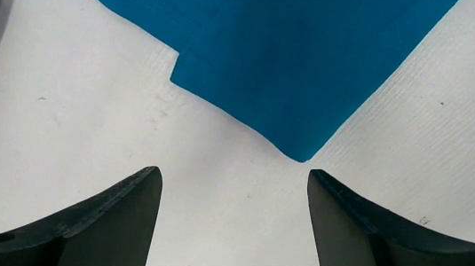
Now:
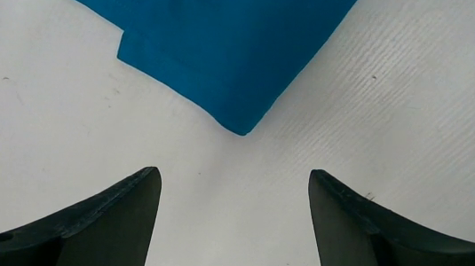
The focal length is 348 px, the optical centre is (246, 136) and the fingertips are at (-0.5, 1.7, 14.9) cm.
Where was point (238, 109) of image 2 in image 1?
[300, 136]
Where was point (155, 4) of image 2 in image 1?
[217, 26]
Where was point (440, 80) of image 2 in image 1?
out of view
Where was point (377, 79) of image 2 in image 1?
[444, 104]
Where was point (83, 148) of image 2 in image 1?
[122, 170]
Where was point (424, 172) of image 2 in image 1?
out of view
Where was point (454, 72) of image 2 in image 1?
out of view
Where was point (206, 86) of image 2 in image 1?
[266, 111]
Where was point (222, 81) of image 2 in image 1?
[284, 106]
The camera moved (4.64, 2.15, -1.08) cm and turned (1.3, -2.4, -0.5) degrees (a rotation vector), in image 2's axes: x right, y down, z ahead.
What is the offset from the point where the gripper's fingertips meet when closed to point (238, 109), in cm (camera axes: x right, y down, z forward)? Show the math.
Same point in image 1: (300, 136)
Lens distortion: small
With the camera's turn undone = (300, 136) rotated by (-1.3, 2.4, 0.5) degrees = (315, 144)
Parallax in x = 315 - 238 = 77 px
Pixels from centre = 315 - 246 = 69 px
Depth = (focal length · move right - pixels from centre · move ahead) / parallax = (348 · 4.64 - 69 · (-1.08)) / 77 = (1614.72 - (-74.52)) / 77 = 1689.24 / 77 = 21.9 cm
Right of the camera = (x - centre x) · depth / focal length = (238 - 246) · 21.9 / 348 = -0.5 cm
Down from the camera = (y - centre y) · depth / focal length = (109 - 136) · 21.9 / 348 = -1.7 cm
Offset = (right, down, depth) - fingertips = (-0.5, -1.7, 21.9) - (-0.5, 1.7, 14.9) = (0.0, -3.4, 7.0) cm
Would the fingertips close on that exact spot? no
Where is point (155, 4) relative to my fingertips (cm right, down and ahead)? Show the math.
Same point in image 1: (217, 26)
Lens distortion: small
With the camera's turn undone = (217, 26) rotated by (-1.3, 2.4, 0.5) degrees = (233, 35)
Parallax in x = 233 - 155 = 78 px
Pixels from centre = 233 - 246 = -13 px
Depth = (focal length · move right - pixels from centre · move ahead) / parallax = (348 · 4.64 - (-13) · (-1.08)) / 78 = (1614.72 - 14.04) / 78 = 1600.68 / 78 = 20.5 cm
Right of the camera = (x - centre x) · depth / focal length = (155 - 246) · 20.5 / 348 = -5.4 cm
Down from the camera = (y - centre y) · depth / focal length = (4 - 136) · 20.5 / 348 = -7.8 cm
Offset = (right, down, depth) - fingertips = (-5.4, -7.8, 20.5) - (-0.5, 1.7, 14.9) = (-4.9, -9.5, 5.6) cm
Would the fingertips close on that exact spot? no
